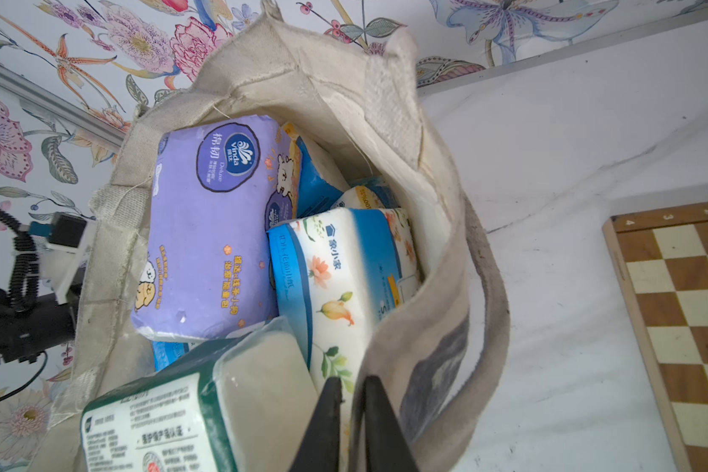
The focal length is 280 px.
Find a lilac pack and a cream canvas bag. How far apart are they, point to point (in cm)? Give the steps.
Lilac pack: at (228, 166), depth ≈ 18.1 cm
Cream canvas bag: at (285, 72), depth ≈ 17.2 cm
Gap in the image plane ≈ 6.3 cm
Depth gap = 18.1 - 17.2 = 0.9 cm
Total distance = sqrt(gap in the image plane^2 + depth gap^2) = sqrt(6.3^2 + 0.9^2) = 6.4 cm
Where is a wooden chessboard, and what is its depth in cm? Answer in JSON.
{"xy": [688, 254], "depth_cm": 23.8}
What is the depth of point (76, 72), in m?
0.573
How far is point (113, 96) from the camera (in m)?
0.626
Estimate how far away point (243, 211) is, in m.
0.173
